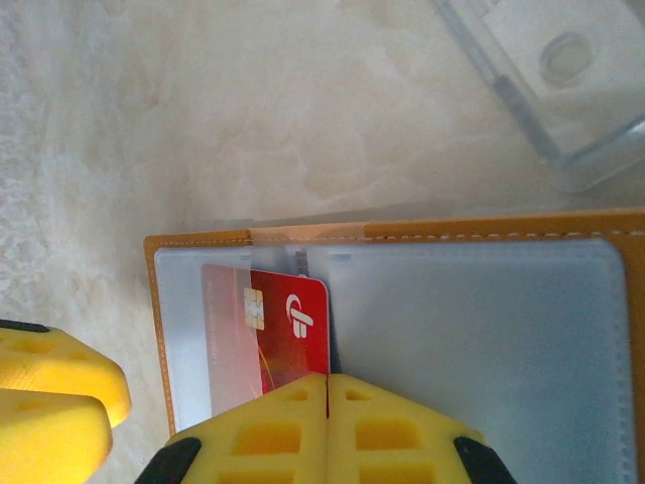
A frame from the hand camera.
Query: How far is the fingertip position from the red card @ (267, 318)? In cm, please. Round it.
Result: 3
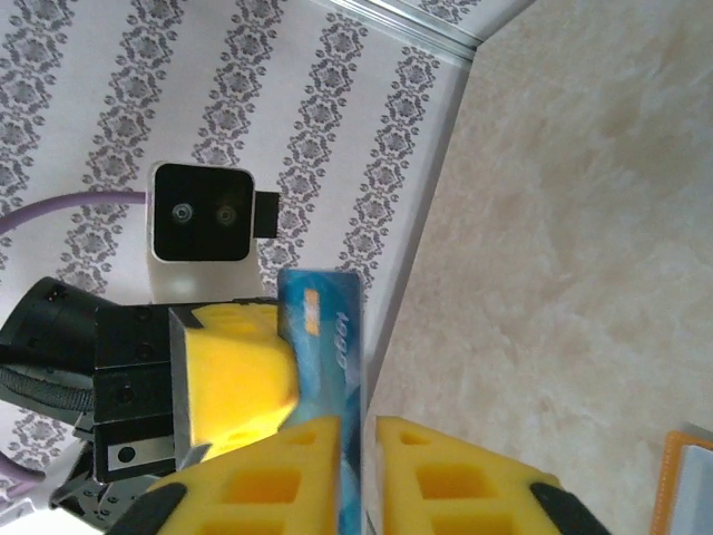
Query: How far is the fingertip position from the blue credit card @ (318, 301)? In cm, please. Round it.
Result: 3
